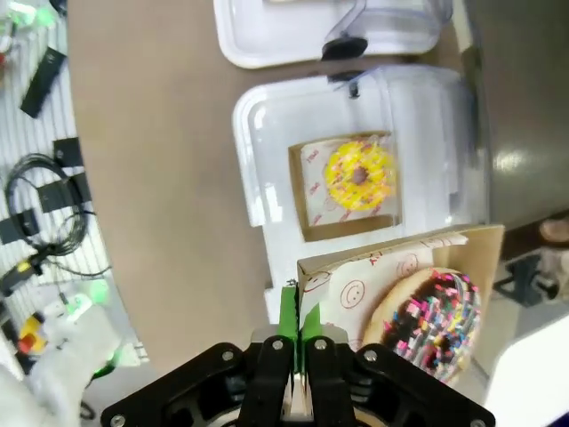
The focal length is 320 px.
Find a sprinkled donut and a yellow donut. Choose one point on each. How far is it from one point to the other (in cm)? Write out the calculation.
Sprinkled donut: at (429, 328), depth: about 15.9 cm
Yellow donut: at (358, 173), depth: about 41.1 cm
Offset across the image: about 12.3 cm
Depth offset = 41.1 - 15.9 = 25.2 cm
Total distance = sqrt(offset across the image^2 + depth offset^2) = sqrt(12.3^2 + 25.2^2) = 28.0 cm
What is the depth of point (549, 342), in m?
0.61
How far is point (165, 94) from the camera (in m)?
0.40
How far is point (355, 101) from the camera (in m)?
0.40
